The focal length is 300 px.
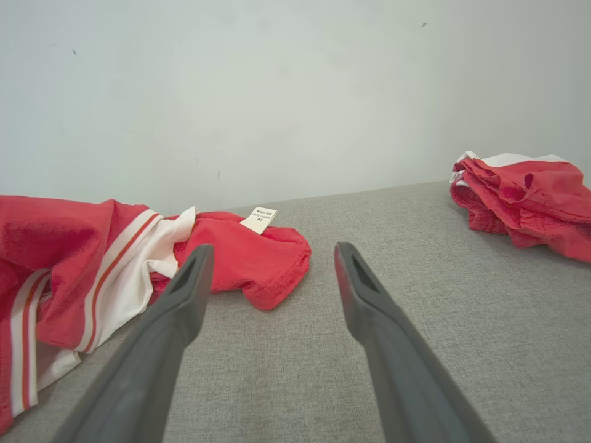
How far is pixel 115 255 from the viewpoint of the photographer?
232 mm

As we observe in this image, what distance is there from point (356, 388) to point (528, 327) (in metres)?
0.128

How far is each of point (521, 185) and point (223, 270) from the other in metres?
0.263

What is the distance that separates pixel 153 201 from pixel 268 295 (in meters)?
0.480

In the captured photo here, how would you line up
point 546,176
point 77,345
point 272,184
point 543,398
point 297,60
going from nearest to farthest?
1. point 543,398
2. point 77,345
3. point 546,176
4. point 297,60
5. point 272,184

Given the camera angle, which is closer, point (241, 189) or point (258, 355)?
point (258, 355)

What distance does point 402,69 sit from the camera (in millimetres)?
527

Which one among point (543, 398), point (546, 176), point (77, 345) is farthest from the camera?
point (546, 176)

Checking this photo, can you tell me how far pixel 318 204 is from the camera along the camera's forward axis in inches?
16.19

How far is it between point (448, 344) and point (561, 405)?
63 millimetres

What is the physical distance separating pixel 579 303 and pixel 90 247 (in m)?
0.359

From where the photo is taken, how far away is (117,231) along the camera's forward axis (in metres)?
0.249

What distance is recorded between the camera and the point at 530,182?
0.824 ft

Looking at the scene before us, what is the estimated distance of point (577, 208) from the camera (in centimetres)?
24.3

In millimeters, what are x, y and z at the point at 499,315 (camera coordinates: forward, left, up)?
(212, -146, -67)

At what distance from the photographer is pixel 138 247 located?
0.245 meters

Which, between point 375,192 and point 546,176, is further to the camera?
point 375,192

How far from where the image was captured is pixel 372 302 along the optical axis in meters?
0.085

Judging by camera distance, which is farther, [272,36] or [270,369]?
[272,36]

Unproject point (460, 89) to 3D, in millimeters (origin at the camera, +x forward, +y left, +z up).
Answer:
(541, -285, 228)

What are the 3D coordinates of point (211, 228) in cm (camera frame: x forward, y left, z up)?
(27.0, 7.6, -0.6)

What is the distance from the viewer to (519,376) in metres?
0.172

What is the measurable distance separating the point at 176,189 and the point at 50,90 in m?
0.270
